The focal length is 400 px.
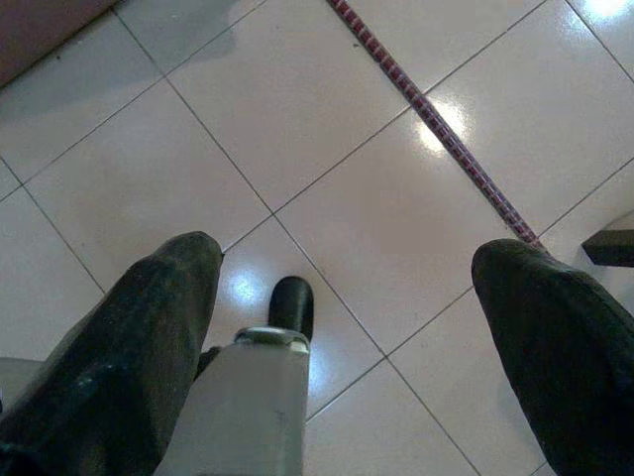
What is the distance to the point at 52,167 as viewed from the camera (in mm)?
620

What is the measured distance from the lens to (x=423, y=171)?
0.626 m

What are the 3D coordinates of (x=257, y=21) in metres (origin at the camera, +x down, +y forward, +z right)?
(-0.330, 0.625, -0.094)

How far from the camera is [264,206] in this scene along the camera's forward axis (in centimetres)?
62.7

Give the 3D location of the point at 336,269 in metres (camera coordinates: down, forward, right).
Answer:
(0.056, 0.624, 0.030)

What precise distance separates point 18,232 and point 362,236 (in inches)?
20.98

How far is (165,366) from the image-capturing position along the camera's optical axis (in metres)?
0.066

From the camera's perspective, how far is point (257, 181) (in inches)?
24.66

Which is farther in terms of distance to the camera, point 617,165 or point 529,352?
point 617,165

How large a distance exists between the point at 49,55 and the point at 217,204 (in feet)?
1.146

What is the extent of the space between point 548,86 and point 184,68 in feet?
1.879

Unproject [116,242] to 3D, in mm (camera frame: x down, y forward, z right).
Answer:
(15, 620, -311)

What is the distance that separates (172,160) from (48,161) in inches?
7.61

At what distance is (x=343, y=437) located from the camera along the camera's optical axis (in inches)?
24.40

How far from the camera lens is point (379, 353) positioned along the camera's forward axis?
62.0cm

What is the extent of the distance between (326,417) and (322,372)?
7.1 cm

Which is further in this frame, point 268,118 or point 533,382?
point 268,118

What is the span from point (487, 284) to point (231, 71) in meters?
0.617

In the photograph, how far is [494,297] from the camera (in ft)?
0.300

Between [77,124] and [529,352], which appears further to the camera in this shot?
[77,124]

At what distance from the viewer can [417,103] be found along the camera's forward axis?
24.67 inches
